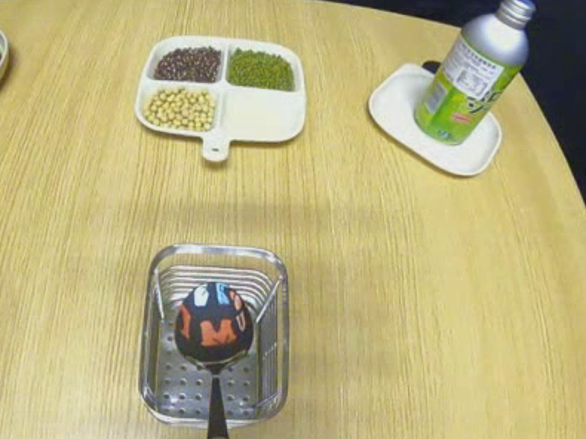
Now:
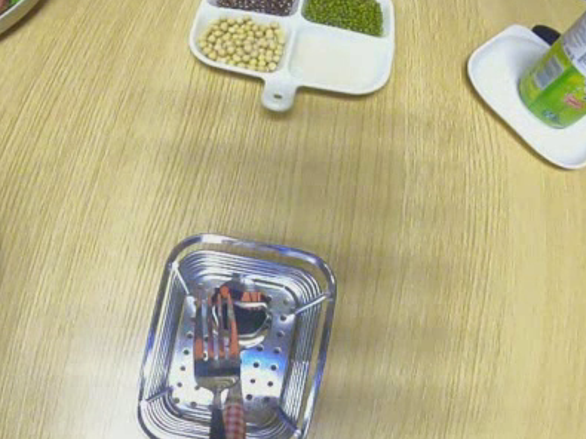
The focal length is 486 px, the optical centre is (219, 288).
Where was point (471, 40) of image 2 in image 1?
[369, 83]
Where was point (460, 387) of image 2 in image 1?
[415, 371]
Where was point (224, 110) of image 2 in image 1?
[171, 167]
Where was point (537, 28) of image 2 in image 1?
[426, 64]
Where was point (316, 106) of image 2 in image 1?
[247, 156]
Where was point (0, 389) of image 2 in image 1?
[2, 425]
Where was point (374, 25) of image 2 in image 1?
[287, 82]
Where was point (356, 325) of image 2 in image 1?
[311, 330]
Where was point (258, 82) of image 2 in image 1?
[197, 140]
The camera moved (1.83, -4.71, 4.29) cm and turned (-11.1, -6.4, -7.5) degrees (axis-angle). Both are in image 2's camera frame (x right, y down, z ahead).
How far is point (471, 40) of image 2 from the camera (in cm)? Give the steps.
In image 1: (369, 83)
Lens distortion: too large to triangulate
Estimated depth ≈ 32.8 cm
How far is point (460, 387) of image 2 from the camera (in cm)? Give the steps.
In image 1: (415, 371)
Lens distortion: too large to triangulate
Estimated depth ≈ 28.4 cm
